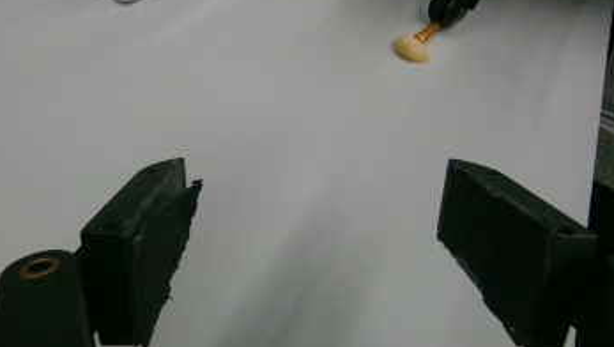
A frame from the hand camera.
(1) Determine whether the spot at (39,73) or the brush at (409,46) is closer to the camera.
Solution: Between the spot at (39,73) and the brush at (409,46), the one more in the foreground is the spot at (39,73).
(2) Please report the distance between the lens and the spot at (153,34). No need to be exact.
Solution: The spot at (153,34) is at a depth of 26 centimetres.
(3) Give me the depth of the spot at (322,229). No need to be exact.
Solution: The spot at (322,229) has a depth from the camera of 20 centimetres.
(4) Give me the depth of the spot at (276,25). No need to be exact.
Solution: The spot at (276,25) has a depth from the camera of 28 centimetres.
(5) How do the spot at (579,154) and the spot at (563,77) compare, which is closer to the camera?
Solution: Of the spot at (563,77) and the spot at (579,154), the one nearer the lens is the spot at (579,154).
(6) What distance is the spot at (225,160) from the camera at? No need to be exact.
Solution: Judging by eye, the spot at (225,160) is 21 centimetres from the camera.
